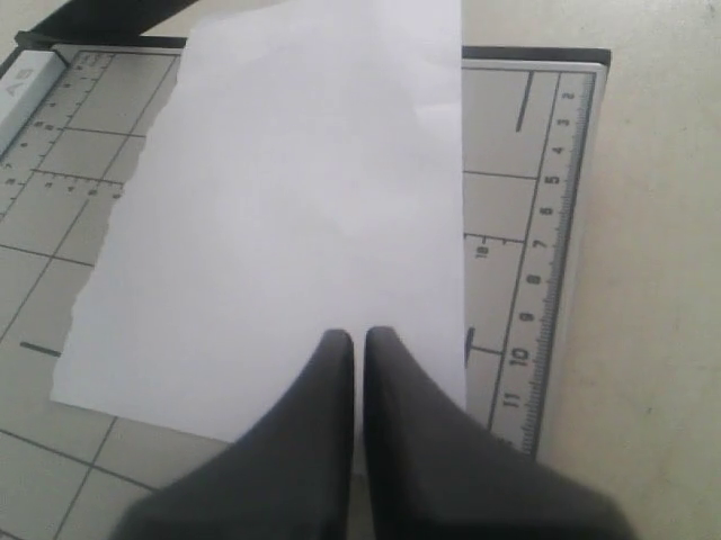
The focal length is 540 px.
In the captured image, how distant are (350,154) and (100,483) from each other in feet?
0.36

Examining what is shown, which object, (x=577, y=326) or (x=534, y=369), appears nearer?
(x=534, y=369)

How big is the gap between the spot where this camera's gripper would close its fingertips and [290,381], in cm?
2.2

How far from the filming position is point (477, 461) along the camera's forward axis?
65 mm

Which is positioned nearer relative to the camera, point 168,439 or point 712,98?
point 168,439

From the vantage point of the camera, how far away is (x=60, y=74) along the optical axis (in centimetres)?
22.3

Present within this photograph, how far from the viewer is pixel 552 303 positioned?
0.13m

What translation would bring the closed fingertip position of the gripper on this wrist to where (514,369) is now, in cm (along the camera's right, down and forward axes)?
(3.7, 0.0, 0.3)

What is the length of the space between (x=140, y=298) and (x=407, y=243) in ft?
0.26

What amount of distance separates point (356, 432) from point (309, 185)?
80 millimetres

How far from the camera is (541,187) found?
0.15 meters

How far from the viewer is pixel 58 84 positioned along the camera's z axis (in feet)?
0.72

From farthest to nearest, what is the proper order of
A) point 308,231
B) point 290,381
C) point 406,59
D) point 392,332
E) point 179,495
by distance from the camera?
point 406,59
point 308,231
point 290,381
point 392,332
point 179,495

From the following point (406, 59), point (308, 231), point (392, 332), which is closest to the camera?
point (392, 332)

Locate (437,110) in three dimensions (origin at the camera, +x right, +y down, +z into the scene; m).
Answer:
(0.026, -0.041, 0.167)

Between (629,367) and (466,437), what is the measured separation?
0.10m

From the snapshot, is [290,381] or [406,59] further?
[406,59]

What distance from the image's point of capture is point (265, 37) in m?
0.20

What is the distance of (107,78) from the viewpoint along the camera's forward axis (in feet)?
0.71

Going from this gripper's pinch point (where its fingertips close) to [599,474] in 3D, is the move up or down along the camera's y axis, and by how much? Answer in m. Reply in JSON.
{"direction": "down", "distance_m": 0.031}

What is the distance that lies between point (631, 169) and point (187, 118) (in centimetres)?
15.3

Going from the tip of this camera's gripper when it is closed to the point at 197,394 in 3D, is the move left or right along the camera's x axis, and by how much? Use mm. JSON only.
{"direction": "left", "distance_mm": 39}

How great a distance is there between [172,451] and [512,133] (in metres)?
0.12

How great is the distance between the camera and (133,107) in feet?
0.67

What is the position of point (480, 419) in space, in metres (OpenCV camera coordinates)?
(0.028, 0.038, 0.120)

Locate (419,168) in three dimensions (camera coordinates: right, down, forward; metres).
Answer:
(0.019, -0.022, 0.157)

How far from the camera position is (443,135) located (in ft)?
0.53
